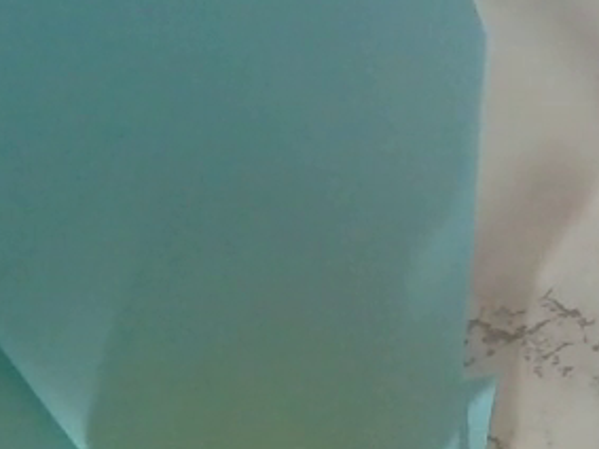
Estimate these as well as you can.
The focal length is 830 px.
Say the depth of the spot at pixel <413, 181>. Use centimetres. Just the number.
9.1
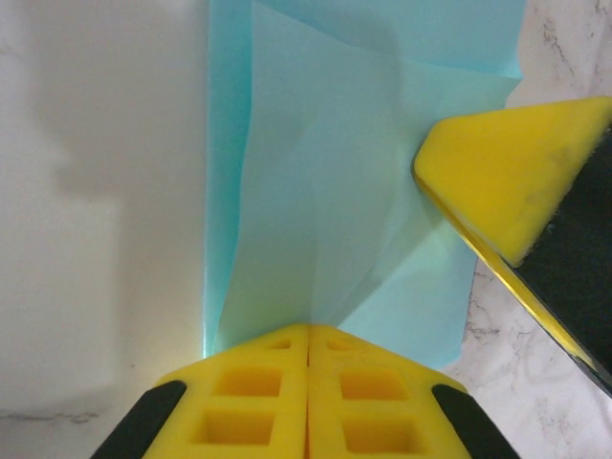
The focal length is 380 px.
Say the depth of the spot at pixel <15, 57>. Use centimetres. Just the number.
5.0
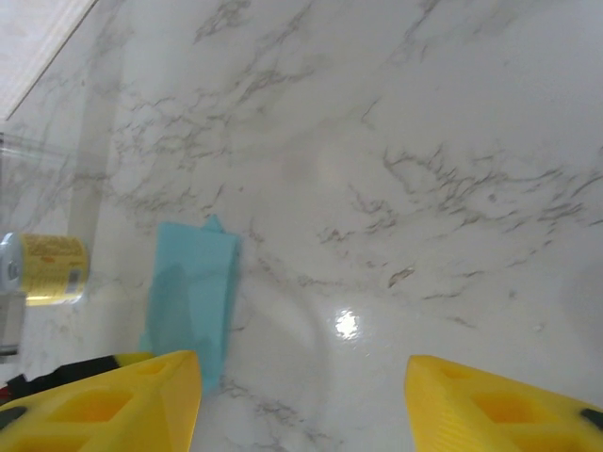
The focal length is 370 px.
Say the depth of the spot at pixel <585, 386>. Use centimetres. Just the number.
13.3
